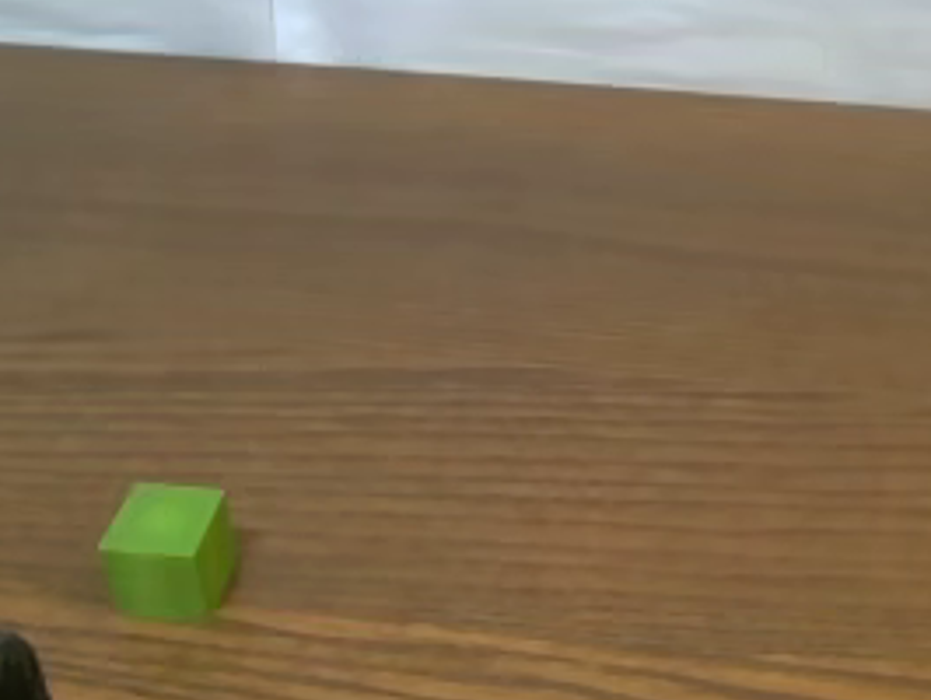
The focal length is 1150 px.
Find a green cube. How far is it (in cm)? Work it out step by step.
Pixel: (173, 540)
Edges: (103, 551), (236, 551)
Apparent size = 236 - 103 = 133 px
Real size: about 3.5 cm
Distance from the camera = focal length * real size / apparent size = 1150 * 3.5 / 133 = 30.3 cm
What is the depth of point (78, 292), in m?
0.452
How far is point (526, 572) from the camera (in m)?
0.343
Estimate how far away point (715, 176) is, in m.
0.562
